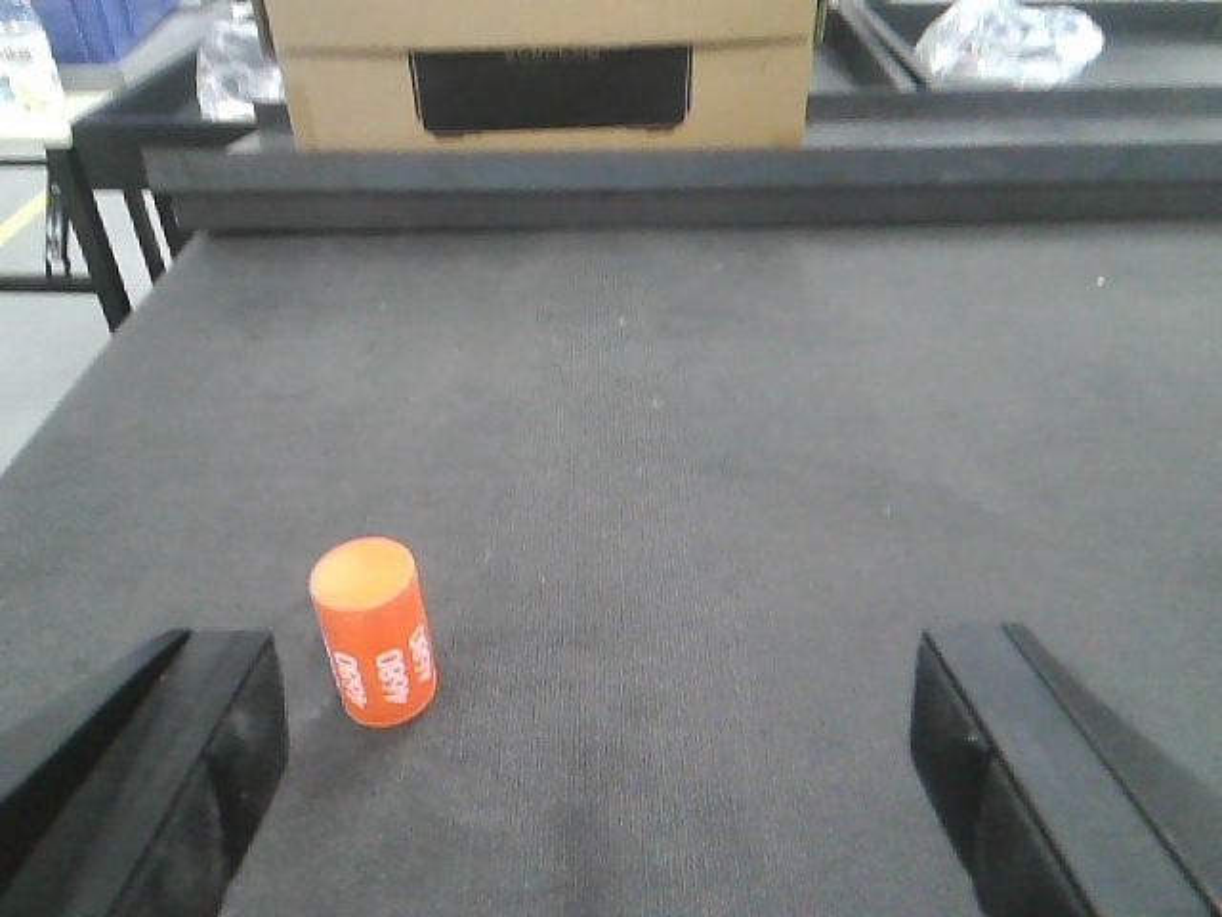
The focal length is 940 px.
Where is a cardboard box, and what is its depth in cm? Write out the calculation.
Position in the image: (384, 75)
Edge pixels: (285, 75), (808, 75)
Span in pixels = 808 - 285 = 523 px
Actual span ≈ 45.5 cm
Distance from the camera = focal length * actual span / span in pixels = 940 * 45.5 / 523 = 81.8 cm
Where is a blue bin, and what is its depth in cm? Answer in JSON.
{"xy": [86, 29], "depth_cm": 133.0}
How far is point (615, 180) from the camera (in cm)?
84.5
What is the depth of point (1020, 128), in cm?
100.8
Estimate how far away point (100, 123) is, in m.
1.221
